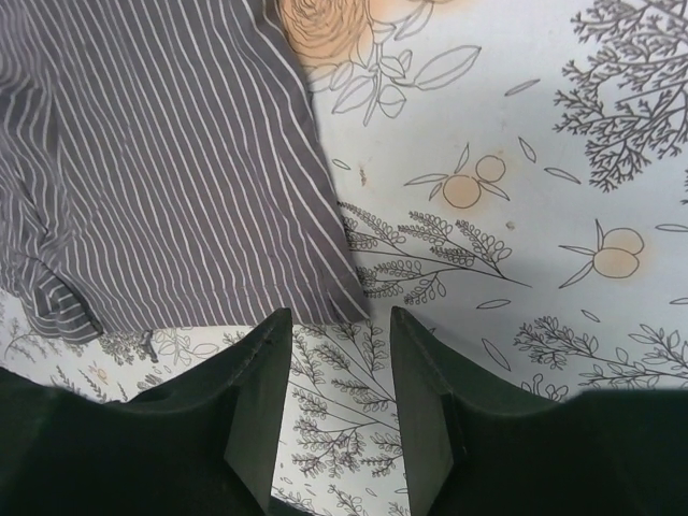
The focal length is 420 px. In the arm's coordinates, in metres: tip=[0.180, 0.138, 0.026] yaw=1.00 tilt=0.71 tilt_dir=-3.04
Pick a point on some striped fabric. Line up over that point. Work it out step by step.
Striped fabric: pixel (168, 199)
Where the gripper would land: (356, 303)
Gap right in the picture ≈ -0.098 m
Gap up in the picture ≈ 0.031 m
Picture right, in the arm's axes = (cos(yaw), sin(yaw)) = (cos(1.00), sin(1.00)) = (0.540, 0.841)
Picture up, in the arm's axes = (-sin(yaw), cos(yaw)) = (-0.841, 0.540)
Move = gap right × picture right + gap up × picture up = -0.098 × (0.540, 0.841) + 0.031 × (-0.841, 0.540) = (-0.079, -0.066) m
Target = tip + move = (0.180, 0.138) + (-0.079, -0.066) = (0.101, 0.072) m
Length of the move = √((-0.079)² + (-0.066)²) = 0.103 m
Lined up already (within 0.02 m)? 0.103 ≥ 0.02, so no
